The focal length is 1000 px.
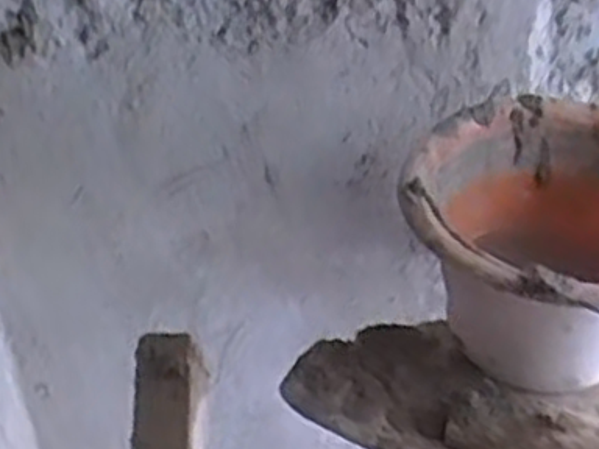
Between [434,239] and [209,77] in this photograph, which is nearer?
[434,239]

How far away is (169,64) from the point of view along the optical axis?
86.7 cm

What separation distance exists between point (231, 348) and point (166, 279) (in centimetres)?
12.8

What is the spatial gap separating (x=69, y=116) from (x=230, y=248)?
0.714ft

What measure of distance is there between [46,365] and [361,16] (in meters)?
0.535

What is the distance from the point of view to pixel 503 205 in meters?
0.905

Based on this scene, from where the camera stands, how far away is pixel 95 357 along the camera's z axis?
109.5 cm

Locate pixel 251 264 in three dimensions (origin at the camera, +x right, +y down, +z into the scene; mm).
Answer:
(-49, 41, 1036)

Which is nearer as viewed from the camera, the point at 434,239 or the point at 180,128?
the point at 434,239

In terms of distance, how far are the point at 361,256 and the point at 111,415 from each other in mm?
357

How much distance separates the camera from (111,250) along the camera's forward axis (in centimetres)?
99.9

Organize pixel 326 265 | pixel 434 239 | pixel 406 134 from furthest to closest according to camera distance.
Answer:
pixel 326 265 > pixel 406 134 > pixel 434 239

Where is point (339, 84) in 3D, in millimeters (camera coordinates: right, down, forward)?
(36, -125, 902)

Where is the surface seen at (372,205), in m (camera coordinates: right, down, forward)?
(0.072, -0.019, 1.002)

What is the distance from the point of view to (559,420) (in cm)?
73.8

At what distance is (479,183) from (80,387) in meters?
0.522

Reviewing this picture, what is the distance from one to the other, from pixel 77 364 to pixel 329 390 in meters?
0.385

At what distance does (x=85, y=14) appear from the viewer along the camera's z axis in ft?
2.750

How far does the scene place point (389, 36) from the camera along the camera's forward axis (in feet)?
2.883

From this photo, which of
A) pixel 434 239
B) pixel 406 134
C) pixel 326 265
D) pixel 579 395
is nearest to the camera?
pixel 434 239

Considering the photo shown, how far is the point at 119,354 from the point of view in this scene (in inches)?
42.89

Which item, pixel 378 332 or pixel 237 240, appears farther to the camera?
pixel 237 240

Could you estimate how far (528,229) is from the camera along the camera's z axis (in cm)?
92.2
